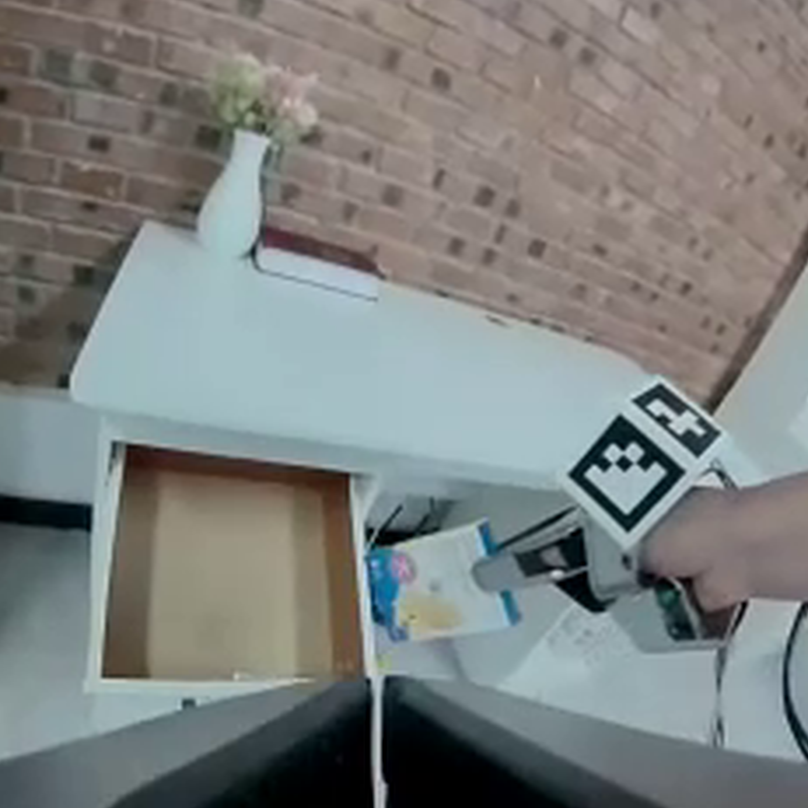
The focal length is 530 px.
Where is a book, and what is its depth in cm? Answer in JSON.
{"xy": [295, 260], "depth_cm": 89.2}
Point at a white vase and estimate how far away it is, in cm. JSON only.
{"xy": [232, 204], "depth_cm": 85.4}
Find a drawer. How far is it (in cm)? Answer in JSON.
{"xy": [225, 571], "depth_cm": 65.8}
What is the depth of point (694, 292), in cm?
154.2
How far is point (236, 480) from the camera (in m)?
0.735
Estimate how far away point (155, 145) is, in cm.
86.7
